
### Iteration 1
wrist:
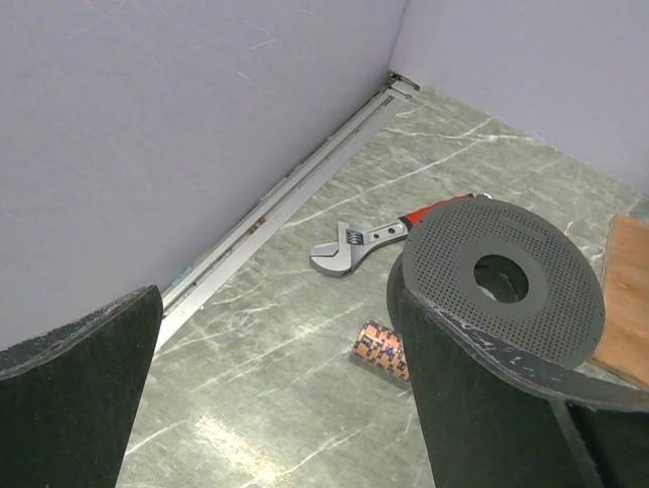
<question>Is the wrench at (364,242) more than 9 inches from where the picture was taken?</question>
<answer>yes</answer>
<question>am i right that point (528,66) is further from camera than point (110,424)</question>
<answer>yes</answer>
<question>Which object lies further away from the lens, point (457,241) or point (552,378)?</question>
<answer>point (457,241)</answer>
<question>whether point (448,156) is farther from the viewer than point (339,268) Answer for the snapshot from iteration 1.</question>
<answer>yes</answer>
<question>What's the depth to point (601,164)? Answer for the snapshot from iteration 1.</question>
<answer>roughly 25.1 inches</answer>

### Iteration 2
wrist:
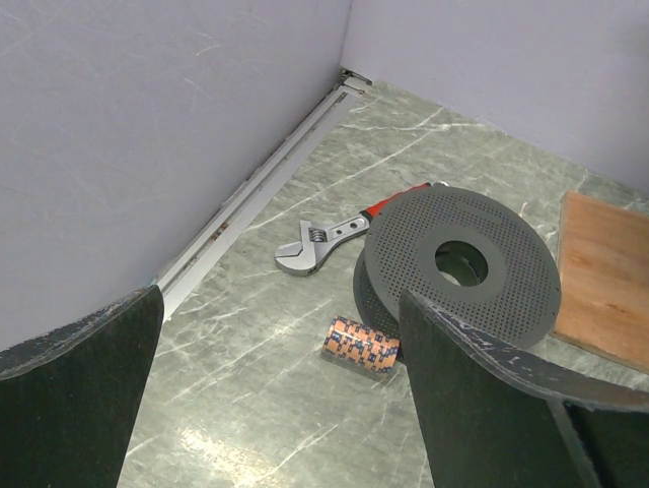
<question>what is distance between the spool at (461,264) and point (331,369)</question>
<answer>roughly 7.2 inches</answer>

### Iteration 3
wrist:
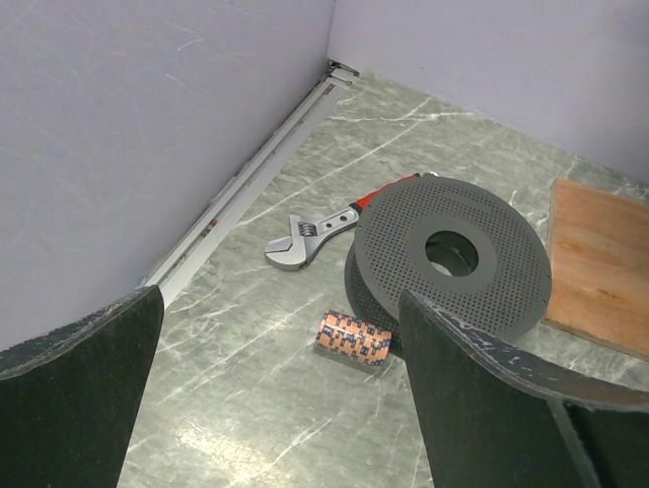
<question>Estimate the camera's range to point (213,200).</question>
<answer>roughly 22.1 inches</answer>
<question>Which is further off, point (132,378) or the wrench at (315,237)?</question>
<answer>the wrench at (315,237)</answer>
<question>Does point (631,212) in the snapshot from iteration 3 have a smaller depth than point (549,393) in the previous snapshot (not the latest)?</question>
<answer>no</answer>
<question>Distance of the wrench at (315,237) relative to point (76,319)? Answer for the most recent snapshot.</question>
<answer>roughly 10.4 inches</answer>
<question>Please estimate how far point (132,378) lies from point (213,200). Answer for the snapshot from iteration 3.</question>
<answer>roughly 18.2 inches</answer>
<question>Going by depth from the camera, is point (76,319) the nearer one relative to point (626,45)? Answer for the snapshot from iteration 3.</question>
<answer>yes</answer>
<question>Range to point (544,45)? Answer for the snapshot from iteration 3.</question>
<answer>roughly 22.7 inches</answer>
